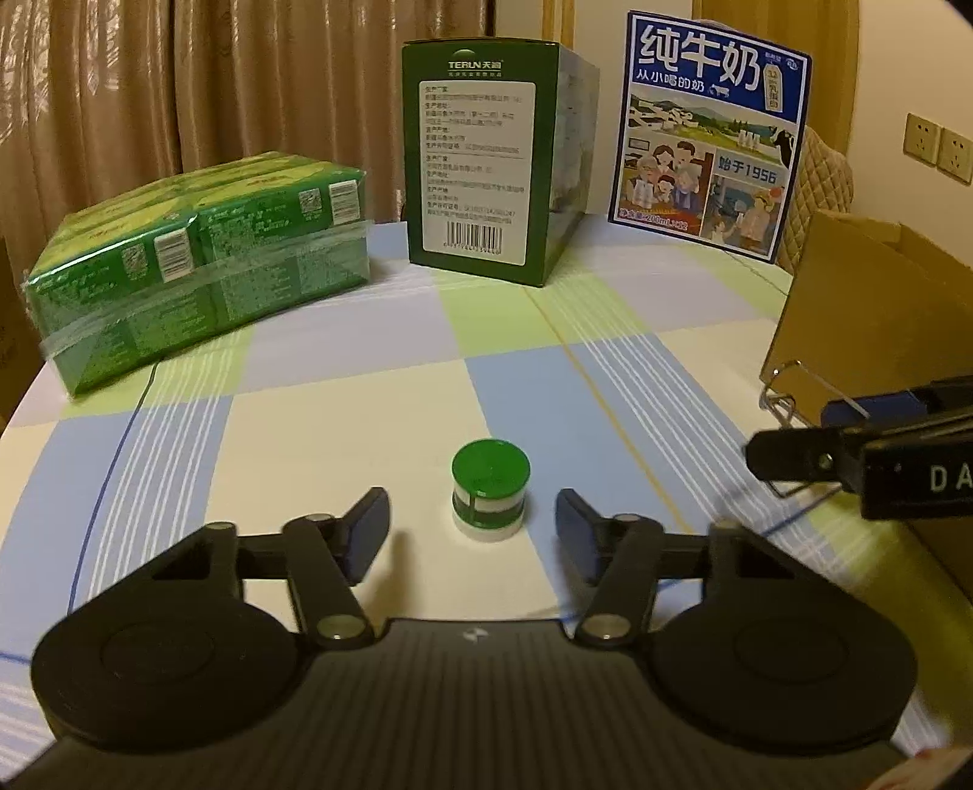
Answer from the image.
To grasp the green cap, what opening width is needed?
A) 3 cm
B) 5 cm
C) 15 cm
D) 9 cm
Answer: A
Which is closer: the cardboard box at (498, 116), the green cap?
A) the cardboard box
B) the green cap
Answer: B
